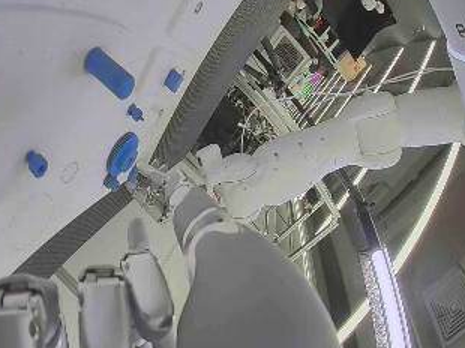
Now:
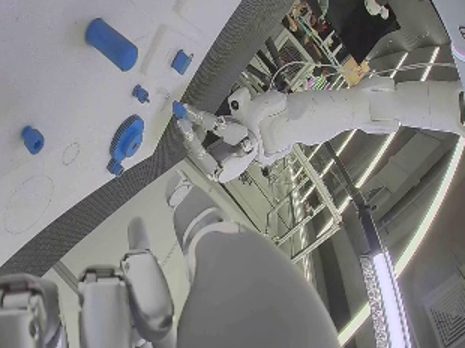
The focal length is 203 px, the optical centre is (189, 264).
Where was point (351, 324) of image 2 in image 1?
[351, 320]
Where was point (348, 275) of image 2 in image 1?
[347, 271]
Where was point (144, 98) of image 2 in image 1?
[138, 116]
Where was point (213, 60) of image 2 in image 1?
[204, 75]
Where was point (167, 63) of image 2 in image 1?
[160, 82]
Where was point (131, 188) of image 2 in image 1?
[127, 199]
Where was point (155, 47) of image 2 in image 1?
[149, 68]
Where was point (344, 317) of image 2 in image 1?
[343, 313]
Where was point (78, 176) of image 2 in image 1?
[77, 192]
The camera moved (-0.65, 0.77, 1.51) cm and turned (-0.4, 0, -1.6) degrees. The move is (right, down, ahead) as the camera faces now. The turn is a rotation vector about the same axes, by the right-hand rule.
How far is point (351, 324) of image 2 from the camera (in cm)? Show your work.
Match in image 1: (351, 320)
Lens distortion: too large to triangulate
Depth by eye ≈ 128.7 cm
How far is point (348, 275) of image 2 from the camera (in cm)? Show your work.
Match in image 1: (347, 271)
Lens distortion: too large to triangulate
Depth by eye ≈ 230.9 cm
